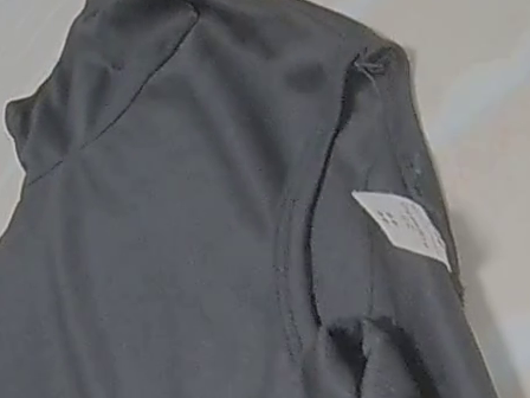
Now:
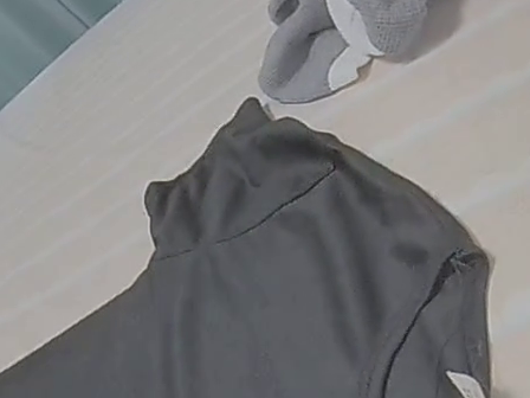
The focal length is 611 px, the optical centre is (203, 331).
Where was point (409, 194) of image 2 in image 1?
[288, 10]
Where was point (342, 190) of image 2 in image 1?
[211, 35]
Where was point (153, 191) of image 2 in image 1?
[13, 111]
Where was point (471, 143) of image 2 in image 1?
out of view
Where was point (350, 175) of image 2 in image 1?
[217, 15]
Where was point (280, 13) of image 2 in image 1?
out of view
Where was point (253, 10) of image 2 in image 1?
out of view
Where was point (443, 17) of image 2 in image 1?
out of view
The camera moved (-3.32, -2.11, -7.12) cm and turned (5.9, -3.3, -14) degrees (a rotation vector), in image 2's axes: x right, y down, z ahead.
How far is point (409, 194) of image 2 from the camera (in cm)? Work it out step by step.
Match in image 1: (288, 10)
Lens distortion: too large to triangulate
Estimated depth ~ 31.4 cm
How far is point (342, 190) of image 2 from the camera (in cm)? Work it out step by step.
Match in image 1: (211, 35)
Lens distortion: too large to triangulate
Estimated depth ~ 36.1 cm
